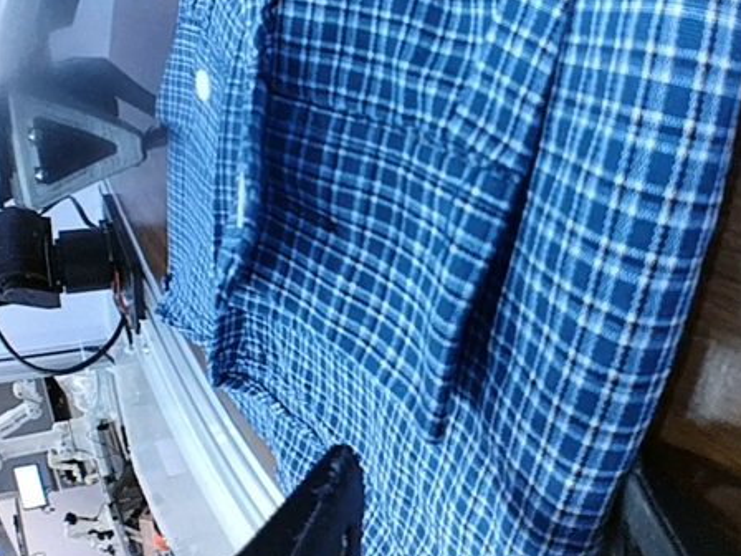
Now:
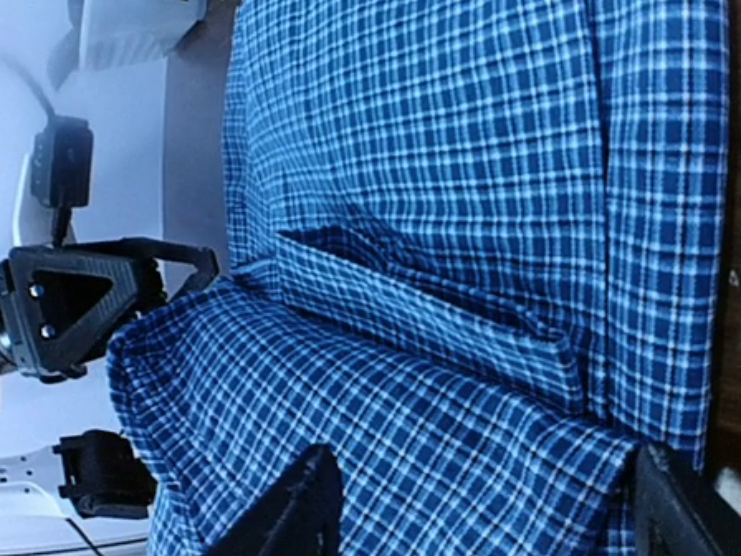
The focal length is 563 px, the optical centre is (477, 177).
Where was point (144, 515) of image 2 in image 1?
[56, 303]
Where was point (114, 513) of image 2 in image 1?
[26, 300]
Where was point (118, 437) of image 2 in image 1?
[37, 217]
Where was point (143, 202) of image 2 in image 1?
out of view
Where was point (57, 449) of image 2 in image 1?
out of view
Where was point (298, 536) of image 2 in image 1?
on the gripper
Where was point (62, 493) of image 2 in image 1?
out of view
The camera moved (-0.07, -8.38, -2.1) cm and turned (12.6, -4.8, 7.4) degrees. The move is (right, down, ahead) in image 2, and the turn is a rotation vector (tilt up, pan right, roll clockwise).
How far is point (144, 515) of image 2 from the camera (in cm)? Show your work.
Same point in image 1: (56, 303)
Lens distortion: too large to triangulate
Estimated depth ~ 42.4 cm
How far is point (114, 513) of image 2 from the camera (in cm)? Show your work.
Same point in image 1: (26, 300)
Lens distortion: too large to triangulate
Estimated depth ~ 40.1 cm
